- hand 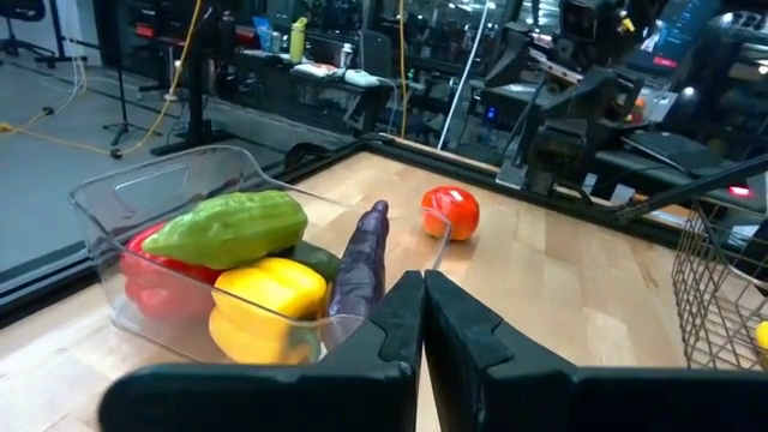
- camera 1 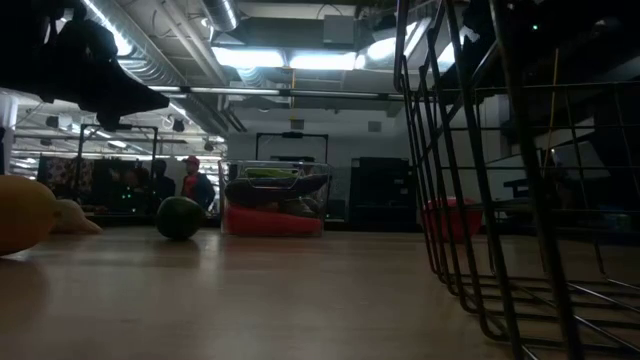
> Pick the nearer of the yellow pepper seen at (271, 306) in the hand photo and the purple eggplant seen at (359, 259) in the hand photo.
The yellow pepper
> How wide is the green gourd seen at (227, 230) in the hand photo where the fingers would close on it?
49 mm
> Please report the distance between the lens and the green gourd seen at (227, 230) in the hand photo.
253 mm
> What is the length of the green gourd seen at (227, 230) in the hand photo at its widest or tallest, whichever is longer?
113 mm
